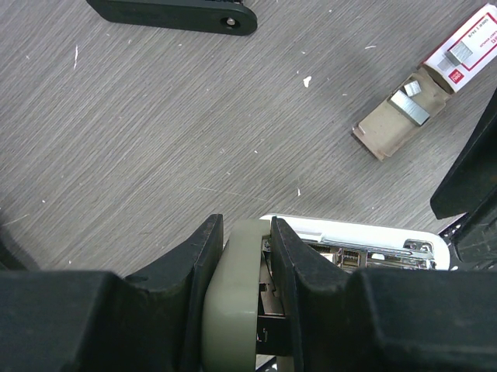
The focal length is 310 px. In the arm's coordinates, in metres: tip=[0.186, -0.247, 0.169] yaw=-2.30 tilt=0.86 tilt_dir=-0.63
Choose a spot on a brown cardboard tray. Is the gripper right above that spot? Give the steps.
Brown cardboard tray: pixel (384, 133)
Where the gripper would land: (244, 221)
Error right in the image ≈ 0.113 m
Error up in the image ≈ 0.064 m
Image right, in the arm's axes = (cos(yaw), sin(yaw)) = (cos(-2.30), sin(-2.30)) = (-0.666, -0.746)
Image up, in the arm's axes = (-sin(yaw), cos(yaw)) = (0.746, -0.666)
Move = error right · image right + error up · image up = 0.113 · (-0.666, -0.746) + 0.064 · (0.746, -0.666) = (-0.028, -0.127) m
Target = tip + move = (0.186, -0.247) + (-0.028, -0.127) = (0.158, -0.374) m
Length of the move = √((-0.028)² + (-0.127)²) = 0.130 m
Lined up (within 0.02 m)? 0.130 ≥ 0.02, so no
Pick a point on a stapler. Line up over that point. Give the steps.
Stapler: pixel (365, 242)
Where the gripper would land: (244, 221)
Error right in the image ≈ 0.062 m
Error up in the image ≈ -0.012 m
Image right, in the arm's axes = (cos(yaw), sin(yaw)) = (cos(-2.30), sin(-2.30)) = (-0.666, -0.746)
Image up, in the arm's axes = (-sin(yaw), cos(yaw)) = (0.746, -0.666)
Move = error right · image right + error up · image up = 0.062 · (-0.666, -0.746) + (-0.012) · (0.746, -0.666) = (-0.050, -0.038) m
Target = tip + move = (0.186, -0.247) + (-0.050, -0.038) = (0.136, -0.285) m
Length of the move = √((-0.050)² + (-0.038)²) = 0.063 m
Lined up to begin with (within 0.02 m)? 0.063 ≥ 0.02, so no
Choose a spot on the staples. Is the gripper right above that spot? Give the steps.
Staples: pixel (410, 105)
Where the gripper would land: (244, 221)
Error right in the image ≈ 0.133 m
Error up in the image ≈ 0.090 m
Image right, in the arm's axes = (cos(yaw), sin(yaw)) = (cos(-2.30), sin(-2.30)) = (-0.666, -0.746)
Image up, in the arm's axes = (-sin(yaw), cos(yaw)) = (0.746, -0.666)
Move = error right · image right + error up · image up = 0.133 · (-0.666, -0.746) + 0.090 · (0.746, -0.666) = (-0.021, -0.159) m
Target = tip + move = (0.186, -0.247) + (-0.021, -0.159) = (0.165, -0.406) m
Length of the move = √((-0.021)² + (-0.159)²) = 0.160 m
Lined up (within 0.02 m)? 0.160 ≥ 0.02, so no
